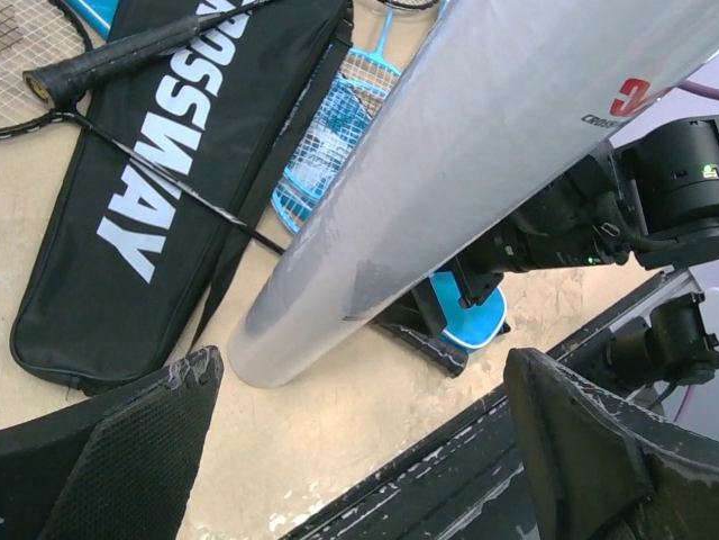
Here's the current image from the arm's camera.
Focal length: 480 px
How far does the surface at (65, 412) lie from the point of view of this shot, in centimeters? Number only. 9.6
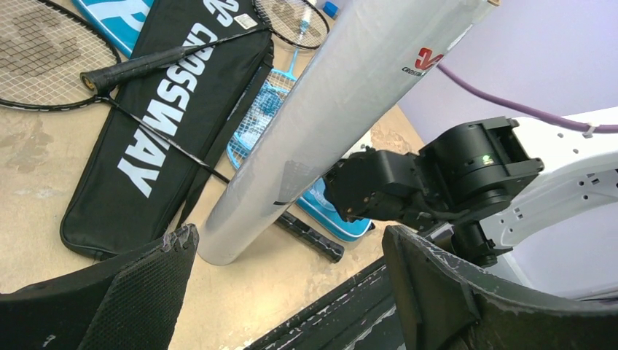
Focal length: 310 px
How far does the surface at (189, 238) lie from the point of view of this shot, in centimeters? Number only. 13.6
